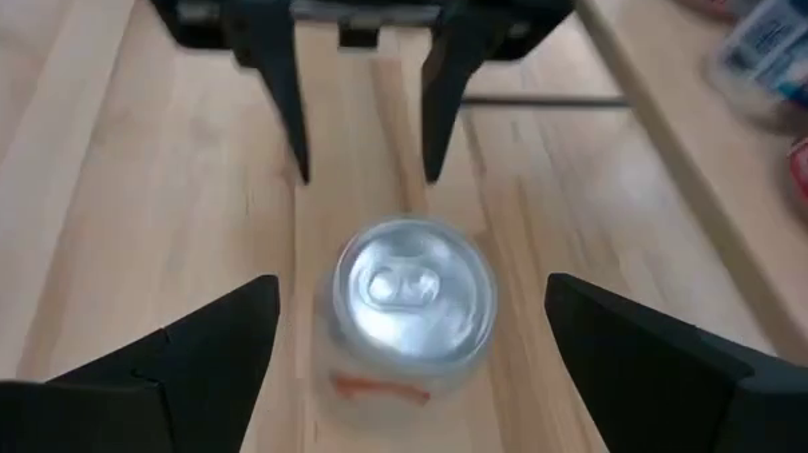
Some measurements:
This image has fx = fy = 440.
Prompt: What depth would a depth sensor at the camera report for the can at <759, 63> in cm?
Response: 16.9

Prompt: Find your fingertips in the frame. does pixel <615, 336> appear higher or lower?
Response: lower

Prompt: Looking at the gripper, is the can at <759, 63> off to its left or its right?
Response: right

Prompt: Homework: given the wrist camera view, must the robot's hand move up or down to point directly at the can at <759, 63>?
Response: up

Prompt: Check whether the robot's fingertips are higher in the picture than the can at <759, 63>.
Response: no

